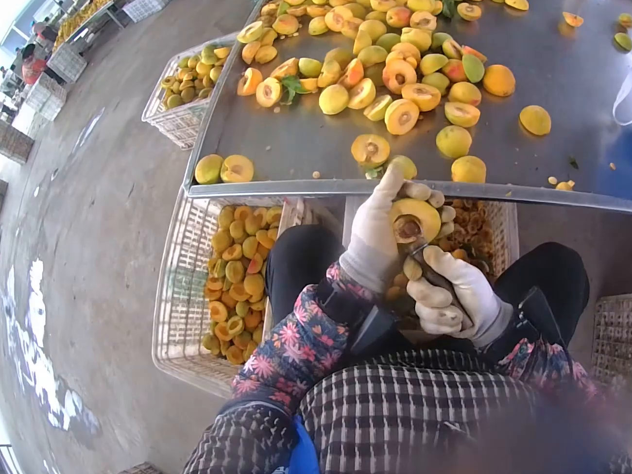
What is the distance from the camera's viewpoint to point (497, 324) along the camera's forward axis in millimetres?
284

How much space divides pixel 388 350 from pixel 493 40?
2.299ft

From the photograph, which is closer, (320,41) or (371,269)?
(371,269)

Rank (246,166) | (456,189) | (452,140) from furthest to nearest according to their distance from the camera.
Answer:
(246,166), (452,140), (456,189)

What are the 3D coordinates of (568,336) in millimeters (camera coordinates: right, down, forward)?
(388, 159, 324)

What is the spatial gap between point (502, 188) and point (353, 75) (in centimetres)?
33.4

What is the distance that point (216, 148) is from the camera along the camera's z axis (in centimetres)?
60.6

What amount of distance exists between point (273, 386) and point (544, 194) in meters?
0.453

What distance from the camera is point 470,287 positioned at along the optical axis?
0.280 m

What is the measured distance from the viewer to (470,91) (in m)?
0.439

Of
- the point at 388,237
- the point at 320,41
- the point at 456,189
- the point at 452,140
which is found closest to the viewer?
the point at 388,237

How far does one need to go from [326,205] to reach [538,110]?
0.471 metres

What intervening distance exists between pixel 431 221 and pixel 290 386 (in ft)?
0.824

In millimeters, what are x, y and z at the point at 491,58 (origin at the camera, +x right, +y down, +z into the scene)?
(358, -393, 477)

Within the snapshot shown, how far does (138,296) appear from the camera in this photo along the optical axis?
1084 millimetres

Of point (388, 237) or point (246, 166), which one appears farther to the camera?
point (246, 166)

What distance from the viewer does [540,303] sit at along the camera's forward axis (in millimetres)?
255

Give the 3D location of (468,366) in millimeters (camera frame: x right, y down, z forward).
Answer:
(214, 188, 361)

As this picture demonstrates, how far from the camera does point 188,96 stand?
1.013m

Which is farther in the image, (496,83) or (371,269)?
(496,83)

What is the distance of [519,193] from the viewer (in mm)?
351

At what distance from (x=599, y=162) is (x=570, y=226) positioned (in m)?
0.406

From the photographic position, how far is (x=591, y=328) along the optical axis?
0.591m
